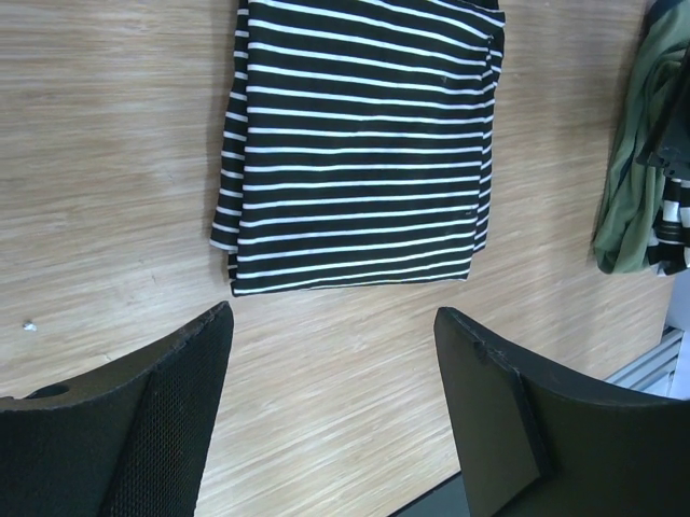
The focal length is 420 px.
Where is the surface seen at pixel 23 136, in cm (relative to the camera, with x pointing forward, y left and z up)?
(18.0, 13.9, 5.4)

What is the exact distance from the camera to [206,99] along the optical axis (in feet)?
0.70

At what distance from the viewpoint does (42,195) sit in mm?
189

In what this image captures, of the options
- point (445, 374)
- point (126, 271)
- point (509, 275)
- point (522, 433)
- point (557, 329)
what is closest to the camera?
point (522, 433)

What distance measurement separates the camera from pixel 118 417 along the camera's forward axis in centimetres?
7.1

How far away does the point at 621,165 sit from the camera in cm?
41.1

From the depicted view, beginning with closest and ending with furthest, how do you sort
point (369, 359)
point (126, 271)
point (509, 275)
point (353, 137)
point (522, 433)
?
1. point (522, 433)
2. point (126, 271)
3. point (353, 137)
4. point (369, 359)
5. point (509, 275)

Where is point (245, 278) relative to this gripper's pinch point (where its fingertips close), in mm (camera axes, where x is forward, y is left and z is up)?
(77, 50, 9)

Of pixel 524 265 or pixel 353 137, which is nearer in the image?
pixel 353 137

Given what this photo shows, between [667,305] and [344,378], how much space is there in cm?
54.0

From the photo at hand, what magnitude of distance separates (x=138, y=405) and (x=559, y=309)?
17.76 inches

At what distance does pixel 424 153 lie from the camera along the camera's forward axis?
0.26m

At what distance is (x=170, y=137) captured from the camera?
0.21 metres

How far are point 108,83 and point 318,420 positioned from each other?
24.8cm

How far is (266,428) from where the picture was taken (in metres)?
0.29

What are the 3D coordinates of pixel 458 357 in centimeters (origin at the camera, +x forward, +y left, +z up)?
(12.0, -3.2, -2.7)

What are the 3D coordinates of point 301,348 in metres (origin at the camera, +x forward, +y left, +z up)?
(0.286, 0.030, -0.059)

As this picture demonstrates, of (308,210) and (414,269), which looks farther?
(414,269)

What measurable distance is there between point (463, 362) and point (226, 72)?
184 millimetres

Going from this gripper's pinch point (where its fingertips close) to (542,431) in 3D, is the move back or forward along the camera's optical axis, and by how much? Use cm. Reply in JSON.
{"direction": "back", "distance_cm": 7.7}

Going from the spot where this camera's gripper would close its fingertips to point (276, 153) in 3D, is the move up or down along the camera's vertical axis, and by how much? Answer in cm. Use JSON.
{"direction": "up", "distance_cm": 7.3}

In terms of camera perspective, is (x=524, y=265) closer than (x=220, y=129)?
No

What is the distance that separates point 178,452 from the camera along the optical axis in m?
0.10

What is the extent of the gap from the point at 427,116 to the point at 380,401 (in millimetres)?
218

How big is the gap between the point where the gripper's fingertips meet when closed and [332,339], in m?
0.15

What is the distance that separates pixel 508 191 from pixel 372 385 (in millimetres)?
194

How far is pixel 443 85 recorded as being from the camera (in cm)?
26.2
